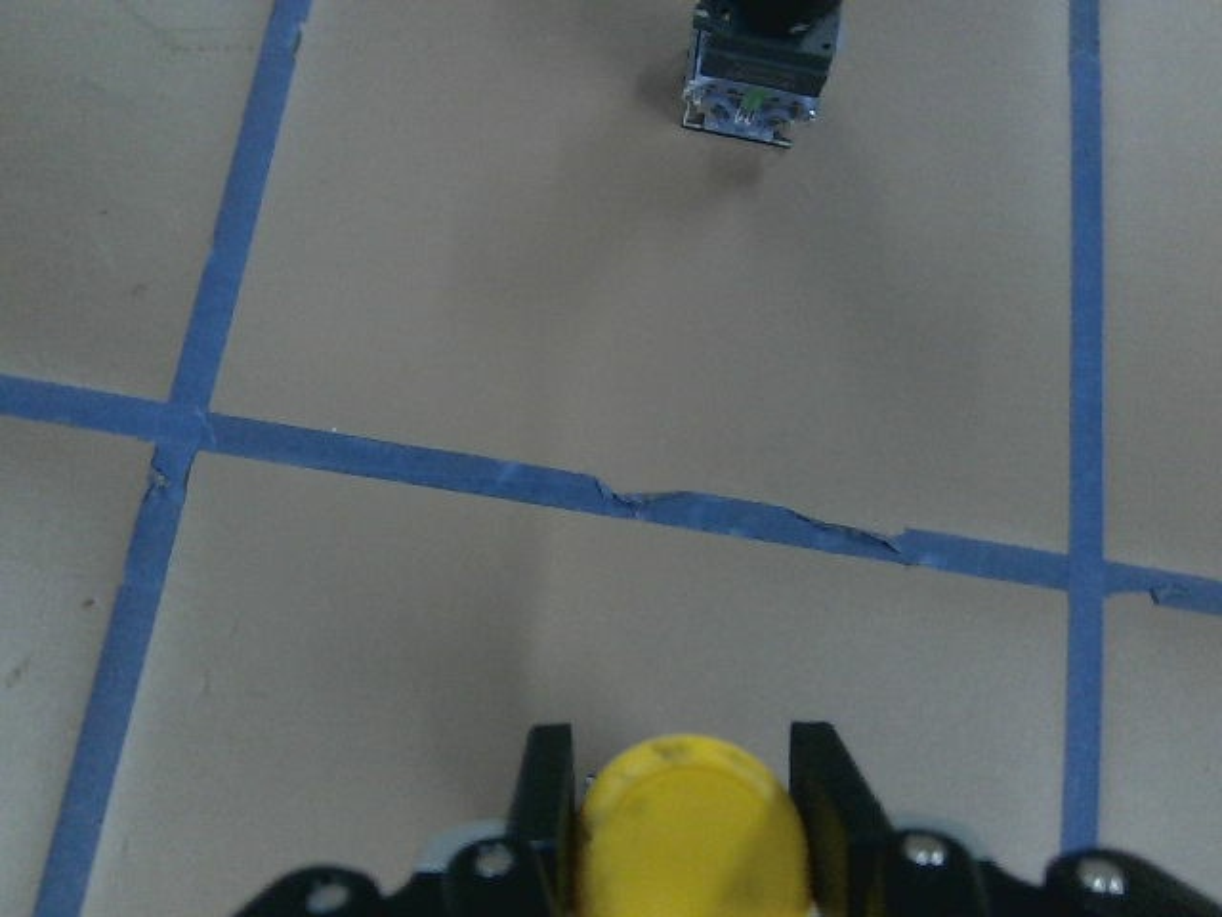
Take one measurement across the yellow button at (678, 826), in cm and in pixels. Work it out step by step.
Physical span ≈ 3.4 cm
Edge pixels: (581, 826), (800, 826)
Span in the image = 800 - 581 = 219 px
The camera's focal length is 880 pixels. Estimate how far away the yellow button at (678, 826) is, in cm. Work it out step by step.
Depth = focal length × physical span / span in the image = 880 × 3.4 / 219 = 13.7 cm
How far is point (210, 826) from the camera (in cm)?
20.1
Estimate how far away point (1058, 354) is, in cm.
24.8
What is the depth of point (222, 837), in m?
0.20
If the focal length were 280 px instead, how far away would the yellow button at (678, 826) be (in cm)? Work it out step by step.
Depth = focal length × physical span / span in the image = 280 × 3.4 / 219 = 4.3 cm
